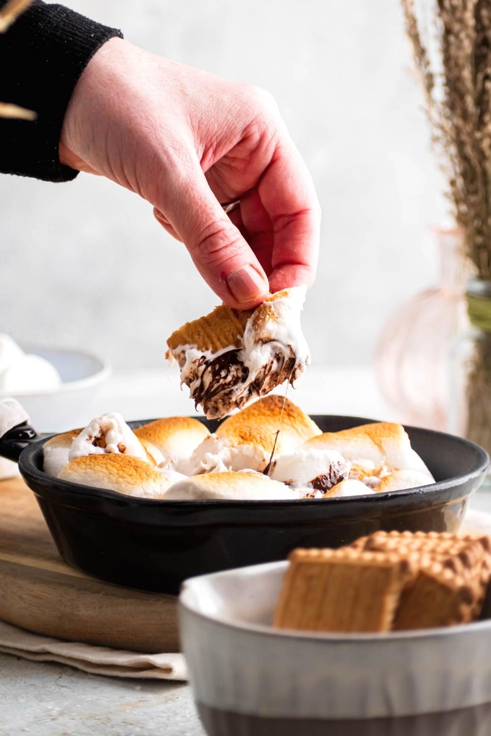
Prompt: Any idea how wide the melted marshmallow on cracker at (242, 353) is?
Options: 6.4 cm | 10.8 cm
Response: 6.4 cm

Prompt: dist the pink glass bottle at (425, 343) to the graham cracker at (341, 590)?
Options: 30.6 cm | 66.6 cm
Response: 66.6 cm

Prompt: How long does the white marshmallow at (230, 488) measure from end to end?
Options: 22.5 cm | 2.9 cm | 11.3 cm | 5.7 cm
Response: 5.7 cm

